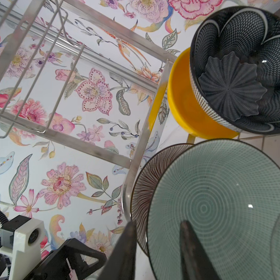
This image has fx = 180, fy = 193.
[INFO] horizontal and vertical end effector correction for the navy bowl located at column 252, row 69: right: 11 cm / up: 5 cm
[INFO] the pale green bowl located at column 225, row 198 left/right from fingers: right: 6 cm
[INFO] offset from gripper axis to the yellow bowl located at column 183, row 110: right: 3 cm / up: 2 cm
[INFO] L/R offset from the fingertips to the pink ribbed bowl located at column 141, row 187: left: 1 cm
[INFO] fingertip plane to the navy bowl located at column 252, row 69: 14 cm
[INFO] the dish rack located at column 144, row 143 left-right relation to gripper: left
